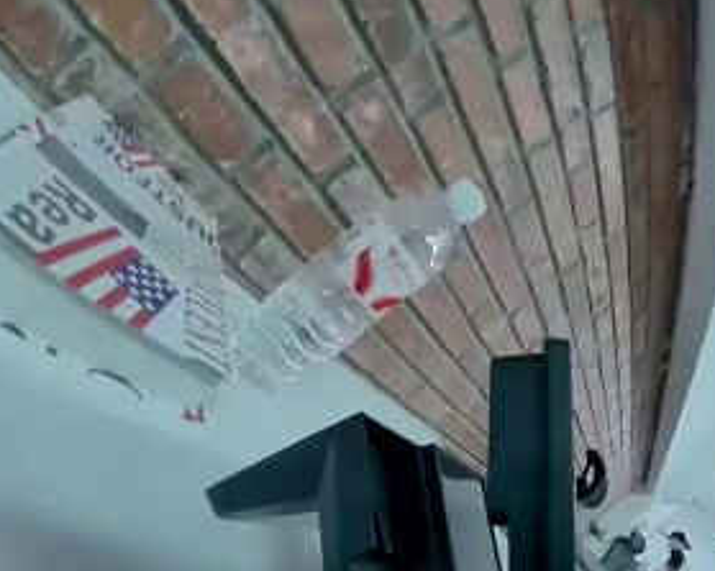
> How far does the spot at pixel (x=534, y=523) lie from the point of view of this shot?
Approximately 79 millimetres.
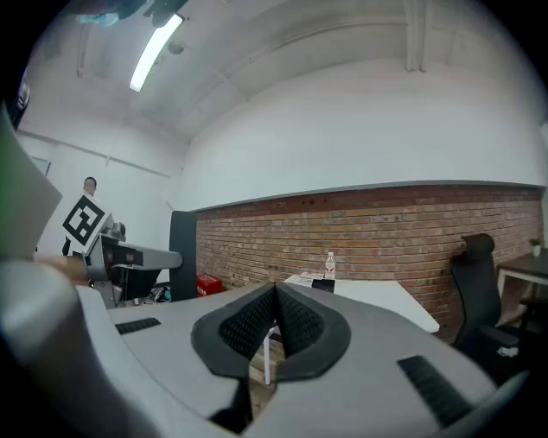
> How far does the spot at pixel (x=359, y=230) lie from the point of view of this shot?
Approximately 870 millimetres.
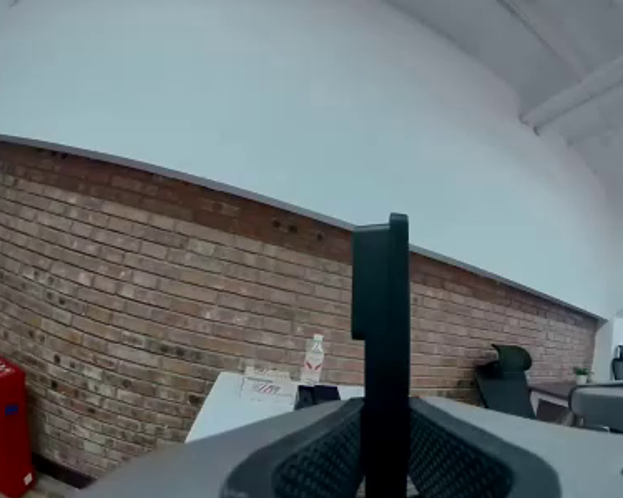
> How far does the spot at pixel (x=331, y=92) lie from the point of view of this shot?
Approximately 1108 millimetres.
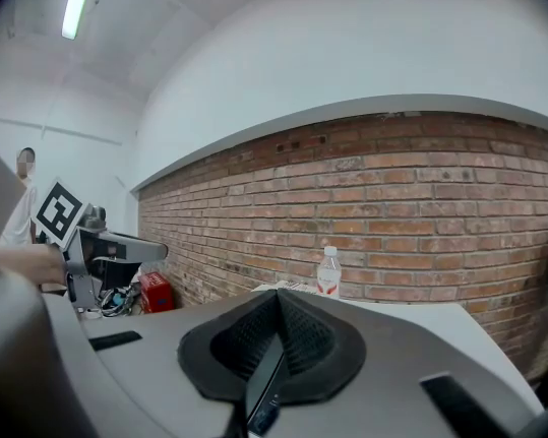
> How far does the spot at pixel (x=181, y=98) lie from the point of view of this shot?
Approximately 961 millimetres.
